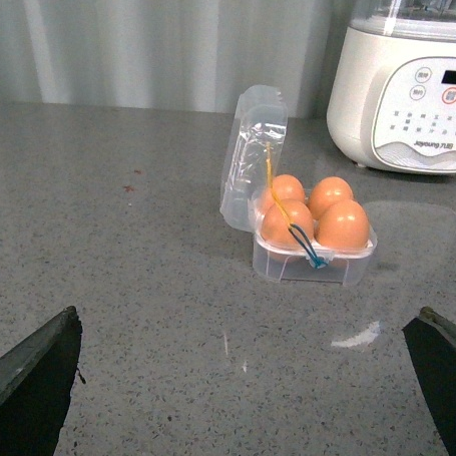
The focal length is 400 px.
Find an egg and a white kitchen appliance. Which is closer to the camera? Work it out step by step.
Egg: at (343, 225), depth ≈ 31.2 cm
White kitchen appliance: at (432, 65), depth ≈ 43.4 cm
Comparison: 31.2 < 43.4
Answer: egg
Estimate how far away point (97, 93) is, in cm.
75.1
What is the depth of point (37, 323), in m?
0.279
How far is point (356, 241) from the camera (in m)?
0.313
